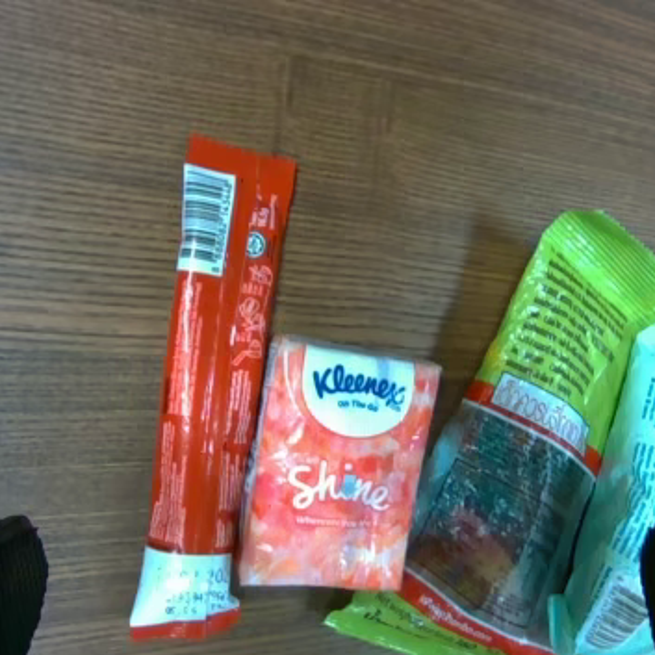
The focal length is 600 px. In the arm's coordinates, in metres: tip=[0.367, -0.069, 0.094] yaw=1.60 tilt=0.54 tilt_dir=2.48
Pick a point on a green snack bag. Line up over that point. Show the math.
Green snack bag: pixel (513, 466)
Spot straight below the gripper: (232, 430)
Offset right in the image ≈ 0.095 m
Offset up in the image ≈ -0.017 m
Image right, in the arm's axes = (cos(yaw), sin(yaw)) = (cos(1.60), sin(1.60)) = (-0.029, 1.000)
Image up, in the arm's axes = (-sin(yaw), cos(yaw)) = (-1.000, -0.029)
Move = offset right * image right + offset up * image up = 0.095 * (-0.029, 1.000) + (-0.017) * (-1.000, -0.029) = (0.014, 0.095) m
Goal = tip + move = (0.367, -0.069) + (0.014, 0.095) = (0.381, 0.026) m
Distance to move = sqrt(0.014^2 + 0.095^2) = 0.096 m
Lined up before the move (within 0.02 m)? 0.096 >= 0.02, so no
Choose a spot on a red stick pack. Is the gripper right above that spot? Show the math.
Red stick pack: pixel (240, 182)
Spot straight below the gripper: (232, 430)
Offset right in the image ≈ 0.003 m
Offset up in the image ≈ 0.076 m
Image right, in the arm's axes = (cos(yaw), sin(yaw)) = (cos(1.60), sin(1.60)) = (-0.029, 1.000)
Image up, in the arm's axes = (-sin(yaw), cos(yaw)) = (-1.000, -0.029)
Move = offset right * image right + offset up * image up = 0.003 * (-0.029, 1.000) + 0.076 * (-1.000, -0.029) = (-0.076, 0.001) m
Goal = tip + move = (0.367, -0.069) + (-0.076, 0.001) = (0.291, -0.068) m
Distance to move = sqrt((-0.076)^2 + 0.001^2) = 0.076 m
Lined up (within 0.02 m)? 0.076 >= 0.02, so no
